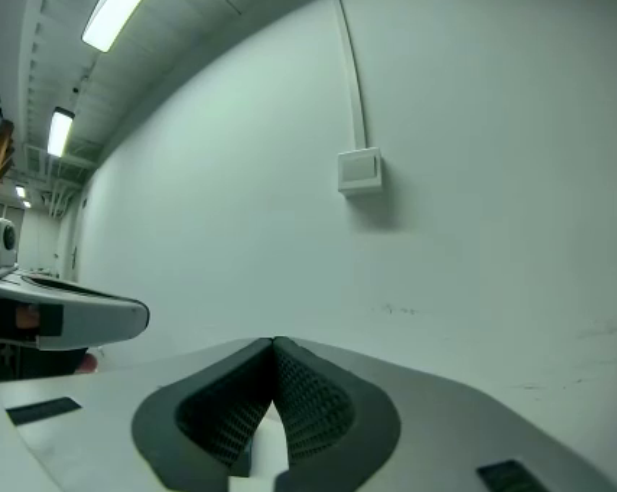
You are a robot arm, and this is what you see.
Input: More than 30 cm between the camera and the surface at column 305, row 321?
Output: Yes
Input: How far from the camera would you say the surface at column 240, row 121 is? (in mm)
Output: 666 mm
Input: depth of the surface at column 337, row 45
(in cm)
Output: 52.1 cm
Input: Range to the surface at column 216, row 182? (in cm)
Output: 67.8 cm
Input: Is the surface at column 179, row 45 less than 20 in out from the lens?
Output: No
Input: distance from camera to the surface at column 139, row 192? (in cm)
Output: 102.4 cm
